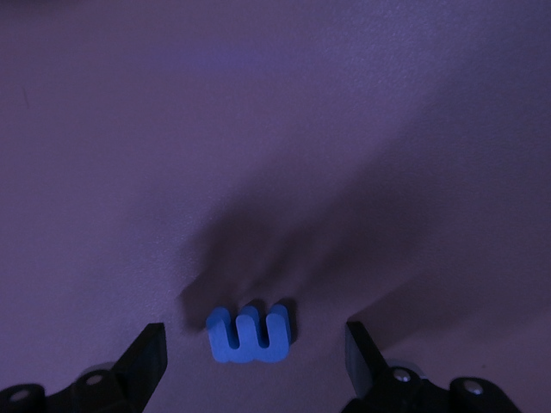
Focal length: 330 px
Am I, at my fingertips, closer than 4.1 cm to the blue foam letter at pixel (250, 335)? Yes.
